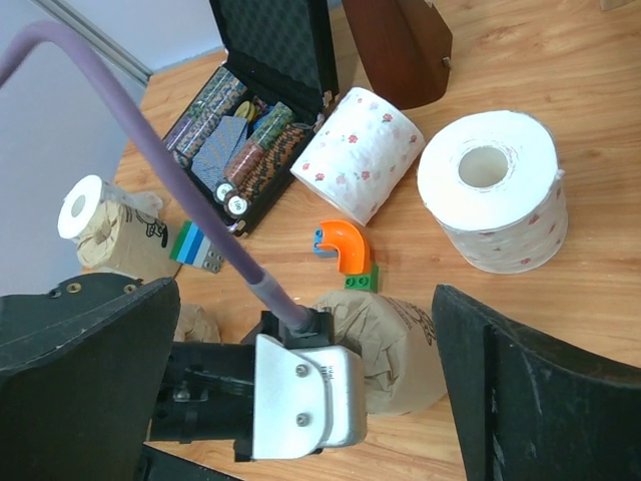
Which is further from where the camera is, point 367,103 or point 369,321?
point 367,103

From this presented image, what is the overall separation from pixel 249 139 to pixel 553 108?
387mm

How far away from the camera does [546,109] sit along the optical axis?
0.455 meters

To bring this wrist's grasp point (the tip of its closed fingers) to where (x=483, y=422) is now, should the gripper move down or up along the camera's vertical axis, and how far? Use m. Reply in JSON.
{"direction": "down", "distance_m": 0.025}

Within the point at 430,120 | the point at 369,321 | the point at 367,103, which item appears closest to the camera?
the point at 369,321

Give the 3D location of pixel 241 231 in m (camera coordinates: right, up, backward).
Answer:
(-0.109, 0.012, -0.600)

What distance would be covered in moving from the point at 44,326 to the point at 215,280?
455 millimetres

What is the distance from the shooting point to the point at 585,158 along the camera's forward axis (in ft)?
1.363

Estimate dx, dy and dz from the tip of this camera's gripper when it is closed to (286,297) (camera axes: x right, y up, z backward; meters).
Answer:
(-0.008, -0.006, -0.025)

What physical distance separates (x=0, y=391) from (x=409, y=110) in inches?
21.43

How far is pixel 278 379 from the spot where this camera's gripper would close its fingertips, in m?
0.060

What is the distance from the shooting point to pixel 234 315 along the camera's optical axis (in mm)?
578

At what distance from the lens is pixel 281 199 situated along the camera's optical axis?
609 mm

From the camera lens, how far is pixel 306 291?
53.0cm

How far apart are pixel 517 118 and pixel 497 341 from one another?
0.990 ft

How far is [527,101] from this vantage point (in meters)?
0.470

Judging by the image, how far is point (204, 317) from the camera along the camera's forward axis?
55.2 cm

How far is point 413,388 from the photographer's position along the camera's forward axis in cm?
32.2

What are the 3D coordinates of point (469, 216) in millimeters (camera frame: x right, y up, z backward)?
(115, 18, -333)

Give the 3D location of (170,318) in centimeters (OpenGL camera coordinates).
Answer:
(-5.0, -2.6, -14.3)

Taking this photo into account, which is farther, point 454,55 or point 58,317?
point 454,55

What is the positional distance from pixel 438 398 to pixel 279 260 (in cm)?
27.5

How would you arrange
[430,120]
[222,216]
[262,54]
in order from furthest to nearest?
[262,54] → [222,216] → [430,120]

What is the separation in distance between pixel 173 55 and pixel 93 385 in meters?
0.986

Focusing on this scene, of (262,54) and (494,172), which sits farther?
(262,54)

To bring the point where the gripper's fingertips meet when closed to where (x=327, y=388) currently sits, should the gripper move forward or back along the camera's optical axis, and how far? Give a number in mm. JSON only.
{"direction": "forward", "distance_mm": 34}

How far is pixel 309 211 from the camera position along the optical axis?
57.4 cm
